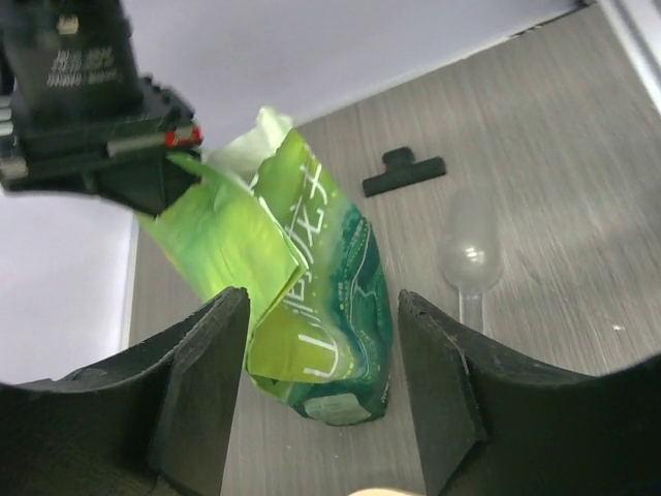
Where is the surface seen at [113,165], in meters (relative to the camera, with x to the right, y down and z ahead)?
(-0.125, -0.048, 0.229)

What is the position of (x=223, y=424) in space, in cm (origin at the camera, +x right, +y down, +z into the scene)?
(-3.1, 4.9, 11.4)

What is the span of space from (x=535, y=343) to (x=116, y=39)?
393 mm

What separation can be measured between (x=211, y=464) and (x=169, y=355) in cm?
3.8

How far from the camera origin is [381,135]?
20.67 inches

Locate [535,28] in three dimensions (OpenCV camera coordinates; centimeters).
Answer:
(24.8, -26.9, 48.7)

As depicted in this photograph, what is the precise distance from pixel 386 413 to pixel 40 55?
0.39 meters

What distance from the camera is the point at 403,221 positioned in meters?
0.47

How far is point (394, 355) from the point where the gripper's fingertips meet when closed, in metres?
0.30

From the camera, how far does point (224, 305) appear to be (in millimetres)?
121

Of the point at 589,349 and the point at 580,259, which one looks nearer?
the point at 589,349

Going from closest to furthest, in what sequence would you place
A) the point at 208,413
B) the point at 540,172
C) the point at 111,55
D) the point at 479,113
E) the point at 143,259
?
the point at 208,413 < the point at 111,55 < the point at 540,172 < the point at 479,113 < the point at 143,259

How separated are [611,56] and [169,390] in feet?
1.76

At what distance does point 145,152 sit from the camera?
217mm

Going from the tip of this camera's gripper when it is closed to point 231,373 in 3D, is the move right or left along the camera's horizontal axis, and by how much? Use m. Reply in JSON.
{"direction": "left", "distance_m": 0.027}

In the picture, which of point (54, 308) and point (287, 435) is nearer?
point (287, 435)

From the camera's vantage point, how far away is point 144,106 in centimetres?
21.6

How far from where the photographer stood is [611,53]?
43.1cm

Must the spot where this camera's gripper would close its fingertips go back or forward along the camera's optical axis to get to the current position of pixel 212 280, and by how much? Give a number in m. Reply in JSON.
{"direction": "forward", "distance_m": 0.097}

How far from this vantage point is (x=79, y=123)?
199mm

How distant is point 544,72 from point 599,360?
0.32m

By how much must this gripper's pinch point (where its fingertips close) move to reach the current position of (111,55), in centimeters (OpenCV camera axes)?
(-10.4, -11.3, 4.5)

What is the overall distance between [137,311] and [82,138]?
1.550 ft

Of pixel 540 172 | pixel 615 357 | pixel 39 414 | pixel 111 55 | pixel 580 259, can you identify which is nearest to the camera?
pixel 39 414

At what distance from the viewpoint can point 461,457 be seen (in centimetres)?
8.1

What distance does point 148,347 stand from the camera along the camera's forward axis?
0.09 metres
